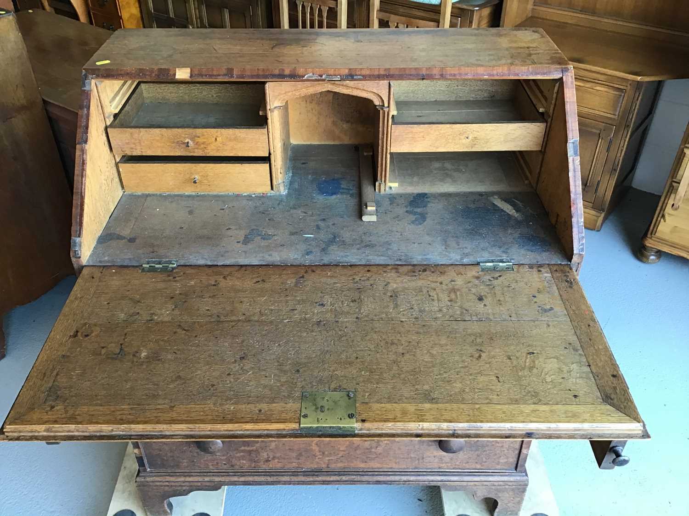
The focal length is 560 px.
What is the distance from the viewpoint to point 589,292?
2.39 meters

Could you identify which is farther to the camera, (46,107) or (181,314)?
(46,107)

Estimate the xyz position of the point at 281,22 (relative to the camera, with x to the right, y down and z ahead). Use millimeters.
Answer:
(-344, -1294, 3080)

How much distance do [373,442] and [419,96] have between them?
1036 millimetres

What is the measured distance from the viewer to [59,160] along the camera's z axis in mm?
2160

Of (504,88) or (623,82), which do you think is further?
(623,82)

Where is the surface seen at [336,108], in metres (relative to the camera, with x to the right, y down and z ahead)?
(-0.02, -0.47, 1.76)

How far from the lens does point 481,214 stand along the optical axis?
1517 mm

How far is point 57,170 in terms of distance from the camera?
7.08ft

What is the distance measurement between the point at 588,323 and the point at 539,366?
181 mm

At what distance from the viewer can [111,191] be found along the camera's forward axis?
1.51m

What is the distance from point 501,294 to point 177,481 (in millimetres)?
911

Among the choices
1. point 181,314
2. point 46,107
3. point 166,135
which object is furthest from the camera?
point 46,107

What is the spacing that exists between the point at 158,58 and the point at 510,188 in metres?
1.02

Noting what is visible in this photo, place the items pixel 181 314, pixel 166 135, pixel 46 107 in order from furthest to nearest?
pixel 46 107
pixel 166 135
pixel 181 314

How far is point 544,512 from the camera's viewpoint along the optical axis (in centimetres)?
150

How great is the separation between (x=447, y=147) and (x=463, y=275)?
374 millimetres

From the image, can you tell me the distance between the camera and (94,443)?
6.22 ft

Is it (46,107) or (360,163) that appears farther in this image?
(46,107)

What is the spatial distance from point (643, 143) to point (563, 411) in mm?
2296

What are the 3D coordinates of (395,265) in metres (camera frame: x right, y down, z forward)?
(0.12, 0.02, 1.36)

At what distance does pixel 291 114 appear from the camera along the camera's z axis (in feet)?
5.84

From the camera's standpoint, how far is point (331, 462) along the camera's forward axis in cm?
135
